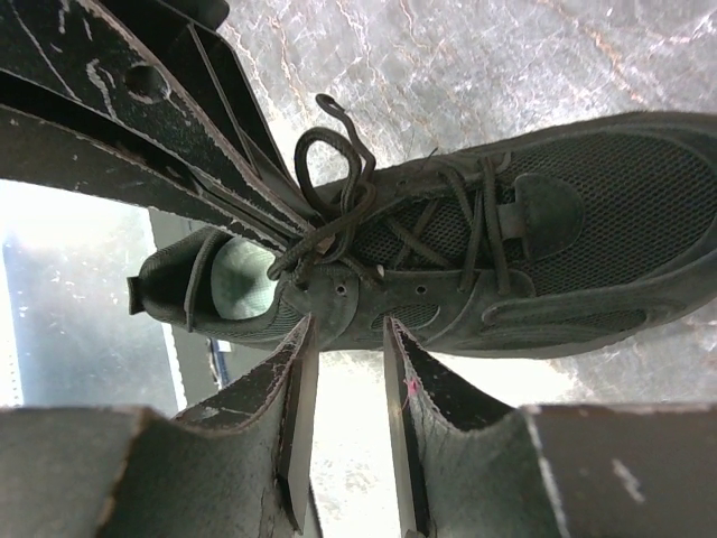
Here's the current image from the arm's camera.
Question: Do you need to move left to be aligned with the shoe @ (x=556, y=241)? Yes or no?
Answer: No.

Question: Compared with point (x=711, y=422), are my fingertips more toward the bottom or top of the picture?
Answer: The fingertips are closer to the top edge than point (x=711, y=422).

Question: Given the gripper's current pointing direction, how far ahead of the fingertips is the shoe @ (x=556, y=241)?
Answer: I'd say 24 millimeters.

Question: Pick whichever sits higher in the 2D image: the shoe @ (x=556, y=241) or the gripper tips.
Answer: The shoe @ (x=556, y=241) is higher in the 2D image.

